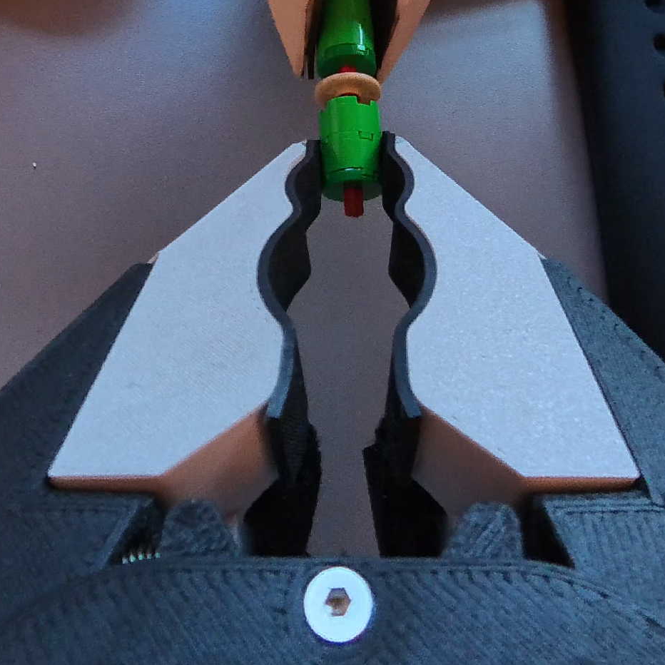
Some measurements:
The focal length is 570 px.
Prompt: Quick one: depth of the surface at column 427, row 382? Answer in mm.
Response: Its depth is about 78 mm.

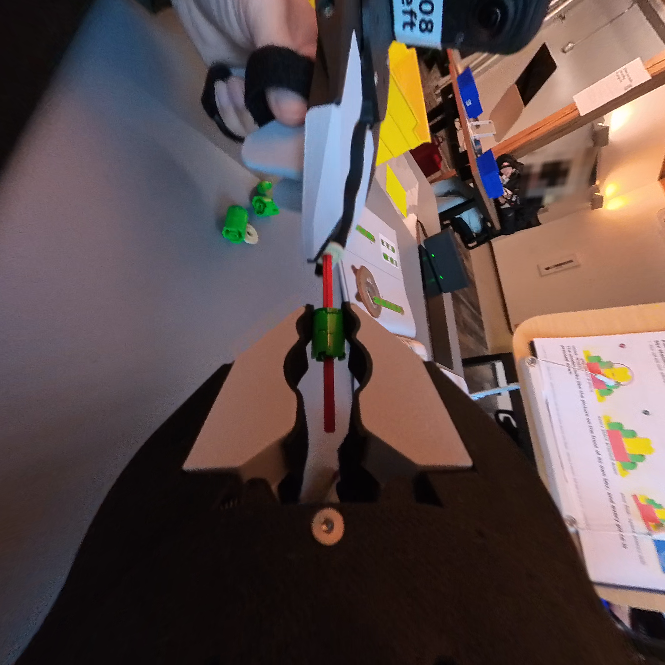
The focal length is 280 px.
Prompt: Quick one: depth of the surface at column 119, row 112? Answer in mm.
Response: Its depth is about 174 mm.

